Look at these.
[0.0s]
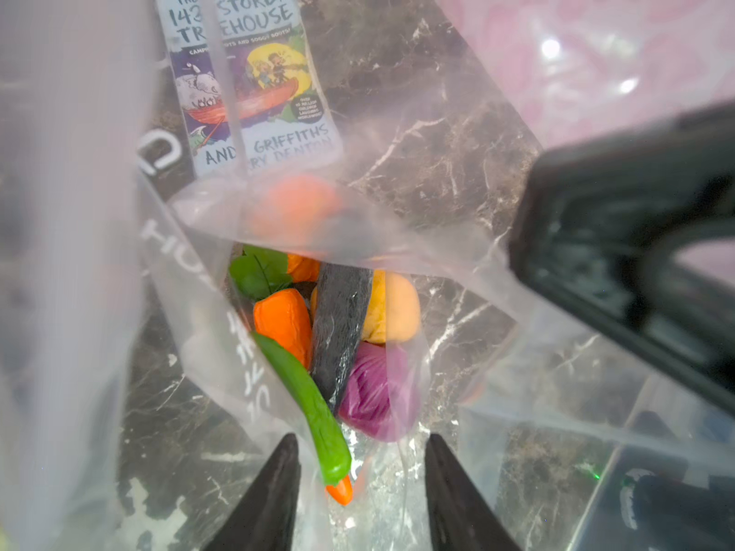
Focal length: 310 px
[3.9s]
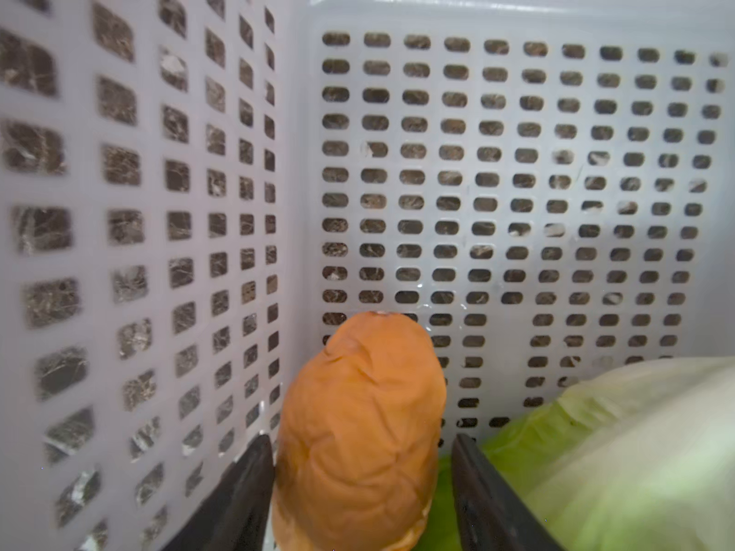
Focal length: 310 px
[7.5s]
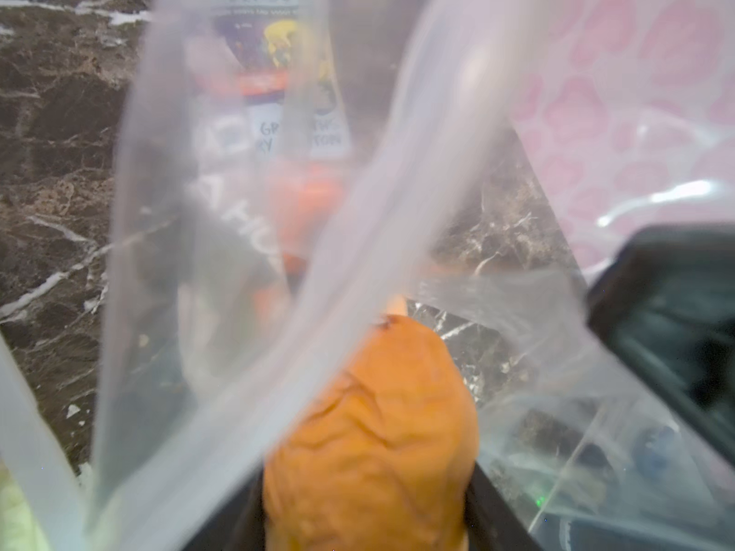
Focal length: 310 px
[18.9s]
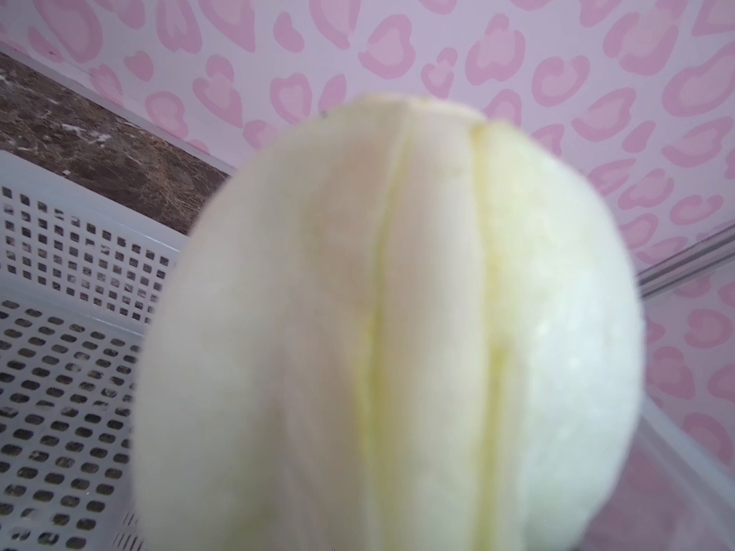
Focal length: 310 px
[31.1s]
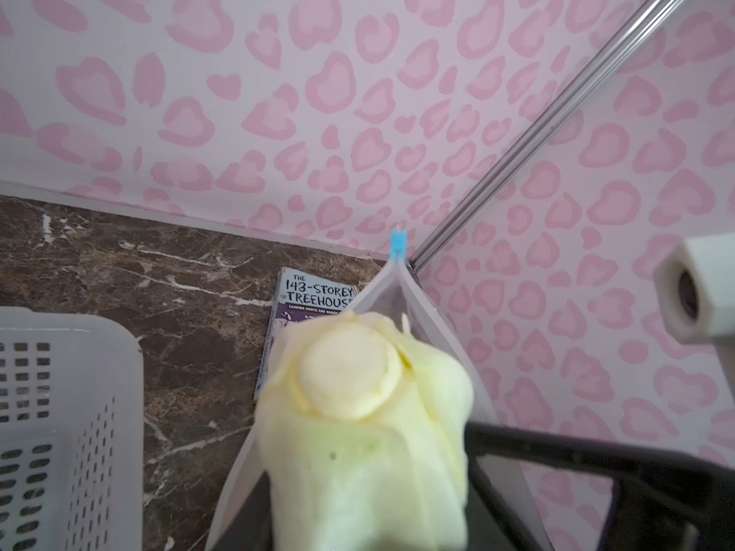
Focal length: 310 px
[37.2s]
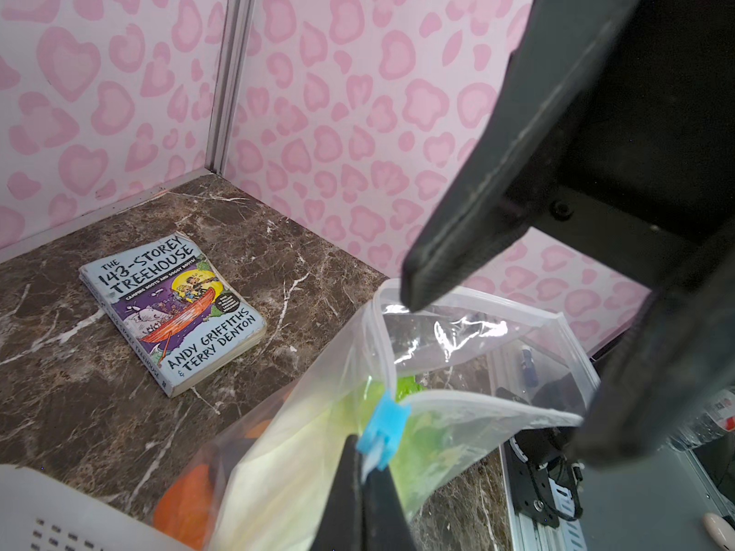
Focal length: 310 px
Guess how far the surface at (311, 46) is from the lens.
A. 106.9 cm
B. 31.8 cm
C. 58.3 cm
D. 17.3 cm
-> C. 58.3 cm
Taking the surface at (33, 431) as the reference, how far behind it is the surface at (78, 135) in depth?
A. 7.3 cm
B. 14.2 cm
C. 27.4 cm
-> B. 14.2 cm
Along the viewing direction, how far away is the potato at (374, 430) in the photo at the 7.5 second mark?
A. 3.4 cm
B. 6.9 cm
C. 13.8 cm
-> B. 6.9 cm
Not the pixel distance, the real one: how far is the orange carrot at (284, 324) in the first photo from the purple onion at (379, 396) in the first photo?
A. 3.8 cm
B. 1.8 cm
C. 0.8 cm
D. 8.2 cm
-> D. 8.2 cm
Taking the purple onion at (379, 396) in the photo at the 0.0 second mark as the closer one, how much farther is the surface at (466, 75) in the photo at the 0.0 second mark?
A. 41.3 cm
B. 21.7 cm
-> B. 21.7 cm
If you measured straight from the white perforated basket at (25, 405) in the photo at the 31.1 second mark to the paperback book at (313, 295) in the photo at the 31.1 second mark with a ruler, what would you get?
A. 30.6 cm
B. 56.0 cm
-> A. 30.6 cm
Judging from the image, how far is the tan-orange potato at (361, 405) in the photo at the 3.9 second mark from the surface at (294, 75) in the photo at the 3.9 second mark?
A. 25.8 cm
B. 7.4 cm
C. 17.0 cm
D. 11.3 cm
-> D. 11.3 cm
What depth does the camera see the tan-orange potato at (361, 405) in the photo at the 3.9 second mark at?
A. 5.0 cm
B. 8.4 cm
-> B. 8.4 cm
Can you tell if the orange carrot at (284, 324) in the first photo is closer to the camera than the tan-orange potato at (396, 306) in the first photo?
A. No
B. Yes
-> B. Yes
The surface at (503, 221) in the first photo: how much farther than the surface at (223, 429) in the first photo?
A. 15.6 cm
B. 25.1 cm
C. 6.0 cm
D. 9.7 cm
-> A. 15.6 cm
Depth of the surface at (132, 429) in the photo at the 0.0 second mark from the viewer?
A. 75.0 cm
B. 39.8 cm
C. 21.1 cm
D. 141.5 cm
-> C. 21.1 cm
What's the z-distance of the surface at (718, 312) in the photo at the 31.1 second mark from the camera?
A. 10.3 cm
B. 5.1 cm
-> A. 10.3 cm
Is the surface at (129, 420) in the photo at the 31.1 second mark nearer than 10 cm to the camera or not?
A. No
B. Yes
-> A. No
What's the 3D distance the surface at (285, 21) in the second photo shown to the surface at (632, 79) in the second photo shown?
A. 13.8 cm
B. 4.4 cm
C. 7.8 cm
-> A. 13.8 cm
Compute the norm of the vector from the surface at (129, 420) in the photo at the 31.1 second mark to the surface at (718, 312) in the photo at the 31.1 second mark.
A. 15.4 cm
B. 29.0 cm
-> B. 29.0 cm
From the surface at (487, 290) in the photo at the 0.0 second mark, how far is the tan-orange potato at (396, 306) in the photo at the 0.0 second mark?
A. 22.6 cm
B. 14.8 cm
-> B. 14.8 cm
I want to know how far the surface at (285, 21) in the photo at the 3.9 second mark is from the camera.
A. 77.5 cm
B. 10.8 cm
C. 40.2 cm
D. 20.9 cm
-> B. 10.8 cm
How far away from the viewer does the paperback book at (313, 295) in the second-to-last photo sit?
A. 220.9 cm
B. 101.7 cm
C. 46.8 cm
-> C. 46.8 cm
